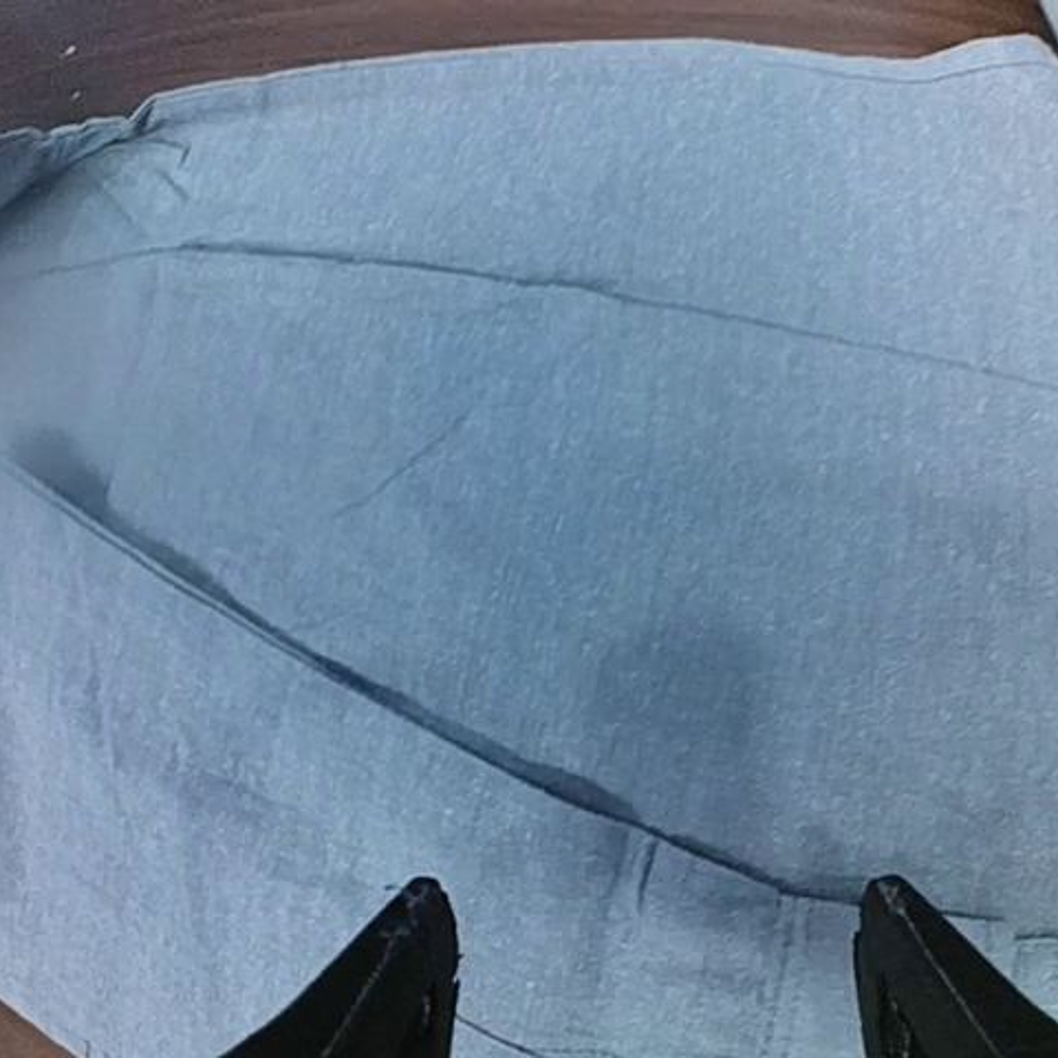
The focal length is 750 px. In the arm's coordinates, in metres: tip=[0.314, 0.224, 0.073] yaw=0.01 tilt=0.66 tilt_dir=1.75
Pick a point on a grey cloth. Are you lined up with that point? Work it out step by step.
Grey cloth: at (649, 494)
Going straight down, the gripper lands at: (689, 850)
Offset right in the image ~ -0.006 m
Offset up in the image ~ 0.076 m
Image right, in the arm's axes = (cos(yaw), sin(yaw)) = (cos(0.01), sin(0.01)) = (1.000, 0.010)
Image up, in the arm's axes = (-sin(yaw), cos(yaw)) = (-0.010, 1.000)
Move = offset right * image right + offset up * image up = -0.006 * (1.000, 0.010) + 0.076 * (-0.010, 1.000) = (-0.007, 0.076) m
Goal = tip + move = (0.314, 0.224) + (-0.007, 0.076) = (0.307, 0.300) m
Distance to move = sqrt((-0.007)**2 + 0.076**2) = 0.076 m
Lined up (within 0.02 m)? 0.076 >= 0.02, so no
